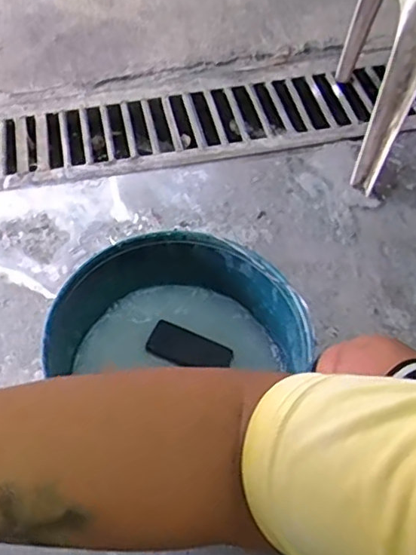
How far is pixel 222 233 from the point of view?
118.4 centimetres

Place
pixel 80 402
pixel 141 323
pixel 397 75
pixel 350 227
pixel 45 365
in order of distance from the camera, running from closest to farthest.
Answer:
1. pixel 80 402
2. pixel 45 365
3. pixel 141 323
4. pixel 397 75
5. pixel 350 227

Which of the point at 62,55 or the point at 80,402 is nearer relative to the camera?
the point at 80,402

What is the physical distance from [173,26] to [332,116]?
20.61 inches

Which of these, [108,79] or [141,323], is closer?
[141,323]

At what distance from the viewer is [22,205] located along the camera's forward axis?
1.202 meters

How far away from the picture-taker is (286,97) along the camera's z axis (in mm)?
1447

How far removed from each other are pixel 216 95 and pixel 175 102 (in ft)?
0.362

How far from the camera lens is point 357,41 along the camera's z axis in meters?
1.454

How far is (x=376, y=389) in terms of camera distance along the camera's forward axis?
0.308 meters

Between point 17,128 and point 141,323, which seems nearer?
point 141,323

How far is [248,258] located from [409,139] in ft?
2.464

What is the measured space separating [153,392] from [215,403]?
3.5 centimetres

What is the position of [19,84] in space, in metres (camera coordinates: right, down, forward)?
(-0.477, -0.486, 1.429)

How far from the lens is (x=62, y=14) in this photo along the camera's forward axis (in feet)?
5.039

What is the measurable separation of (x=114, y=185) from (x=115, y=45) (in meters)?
0.508

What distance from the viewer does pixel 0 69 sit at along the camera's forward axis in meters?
1.428

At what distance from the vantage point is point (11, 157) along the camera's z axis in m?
1.310

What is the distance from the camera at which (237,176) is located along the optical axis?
126.2 cm

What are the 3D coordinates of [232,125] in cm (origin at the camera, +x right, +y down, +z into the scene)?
(5.9, -36.6, 141.1)

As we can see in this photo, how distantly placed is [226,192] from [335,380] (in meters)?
0.942

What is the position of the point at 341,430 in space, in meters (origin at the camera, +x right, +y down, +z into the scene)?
(0.061, 0.070, 0.289)

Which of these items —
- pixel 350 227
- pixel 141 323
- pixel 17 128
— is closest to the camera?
pixel 141 323
